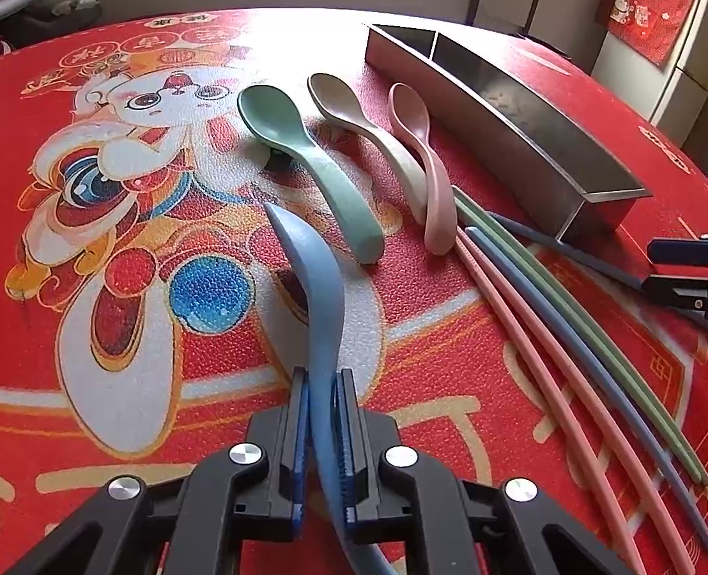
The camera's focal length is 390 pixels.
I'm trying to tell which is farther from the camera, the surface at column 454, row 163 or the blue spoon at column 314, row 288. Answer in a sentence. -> The more distant is the surface at column 454, row 163.
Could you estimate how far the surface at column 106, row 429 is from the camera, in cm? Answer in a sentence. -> That's 10.6 centimetres.
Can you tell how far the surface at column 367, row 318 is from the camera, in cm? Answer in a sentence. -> It's about 15.4 centimetres away.
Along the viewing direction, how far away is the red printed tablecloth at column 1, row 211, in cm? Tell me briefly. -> About 15.2 centimetres.
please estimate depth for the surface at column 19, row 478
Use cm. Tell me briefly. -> Close to 8.4 centimetres.
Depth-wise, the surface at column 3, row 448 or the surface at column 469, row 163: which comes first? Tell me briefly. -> The surface at column 3, row 448, I think.
